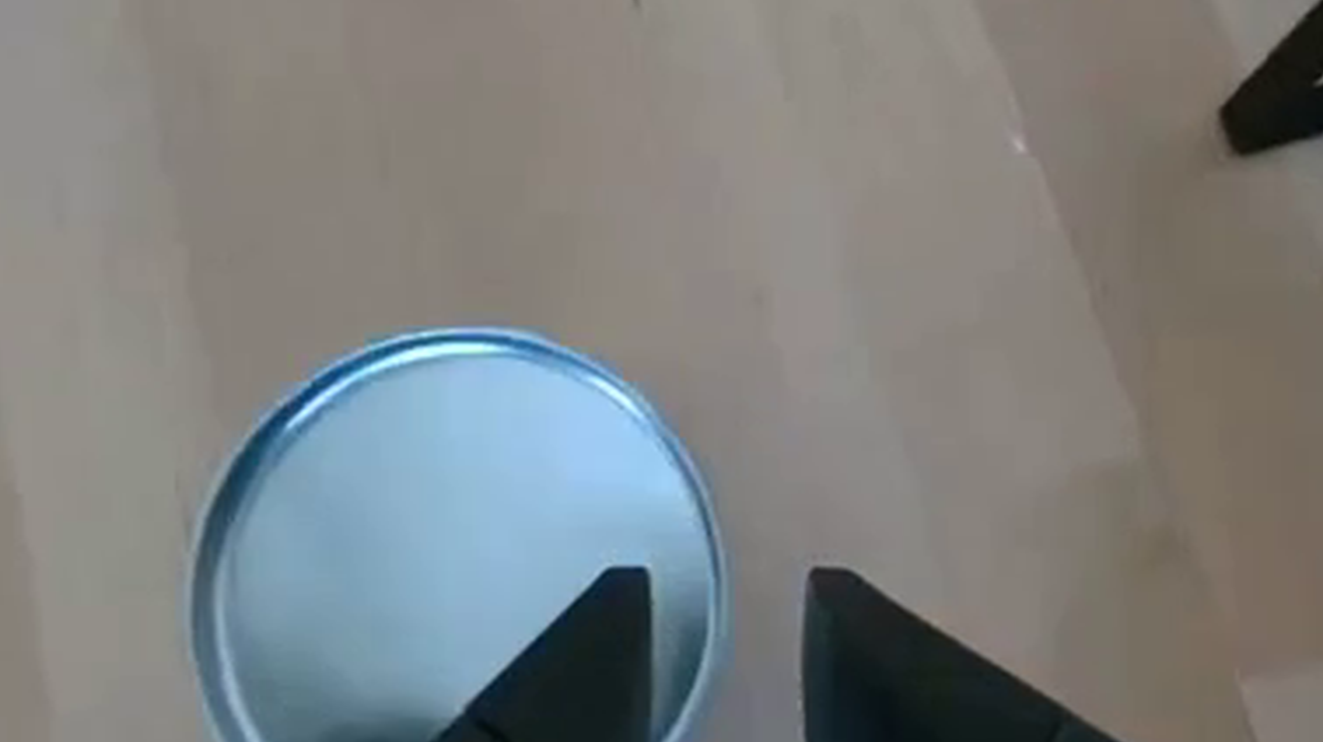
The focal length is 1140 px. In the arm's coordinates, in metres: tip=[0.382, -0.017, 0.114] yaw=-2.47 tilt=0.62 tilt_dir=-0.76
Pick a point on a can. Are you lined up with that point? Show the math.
Can: at (463, 470)
Spot straight below the gripper: (732, 690)
Offset right in the image ~ -0.034 m
Offset up in the image ~ 0.023 m
Image right, in the arm's axes = (cos(yaw), sin(yaw)) = (cos(-2.47), sin(-2.47)) = (-0.783, -0.622)
Image up, in the arm's axes = (-sin(yaw), cos(yaw)) = (0.622, -0.783)
Move = offset right * image right + offset up * image up = -0.034 * (-0.783, -0.622) + 0.023 * (0.622, -0.783) = (0.041, 0.003) m
Goal = tip + move = (0.382, -0.017) + (0.041, 0.003) = (0.423, -0.014) m
Distance to move = sqrt(0.041**2 + 0.003**2) = 0.041 m
Lined up (within 0.02 m)? 0.041 >= 0.02, so no
